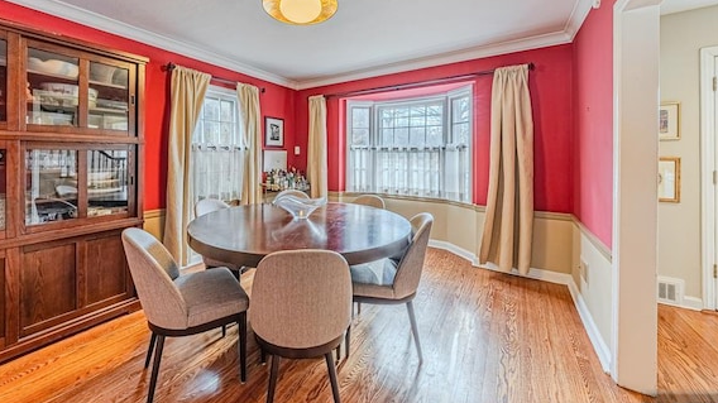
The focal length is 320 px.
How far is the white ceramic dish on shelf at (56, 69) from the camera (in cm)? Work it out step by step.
Edge pixels: (27, 63), (78, 71)
Real size ≈ 35.4 cm
Size in the image = √((78 - 27)² + (71 - 63)²) = 52 px
Depth = focal length · real size / size in the image = 320 · 35.4 / 52 = 217.8 cm
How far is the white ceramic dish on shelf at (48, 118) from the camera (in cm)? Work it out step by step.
Edge pixels: (28, 117), (74, 119)
Real size ≈ 30.8 cm
Size in the image = √((74 - 28)² + (119 - 117)²) = 46 px
Depth = focal length · real size / size in the image = 320 · 30.8 / 46 = 214.3 cm
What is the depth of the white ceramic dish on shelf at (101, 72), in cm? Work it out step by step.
Edge pixels: (88, 70), (114, 76)
Real size ≈ 20.3 cm
Size in the image = √((114 - 88)² + (76 - 70)²) = 27 px
Depth = focal length · real size / size in the image = 320 · 20.3 / 27 = 240.6 cm
